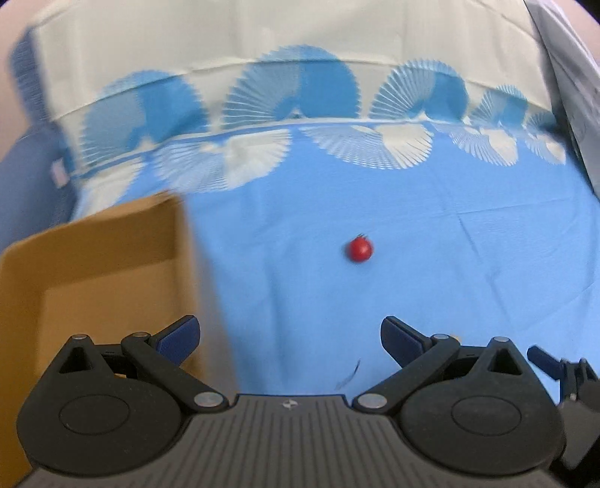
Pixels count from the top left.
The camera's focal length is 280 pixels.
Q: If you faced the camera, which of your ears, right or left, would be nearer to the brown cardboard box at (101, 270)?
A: right
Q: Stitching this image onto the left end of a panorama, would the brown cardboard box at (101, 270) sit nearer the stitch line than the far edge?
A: no
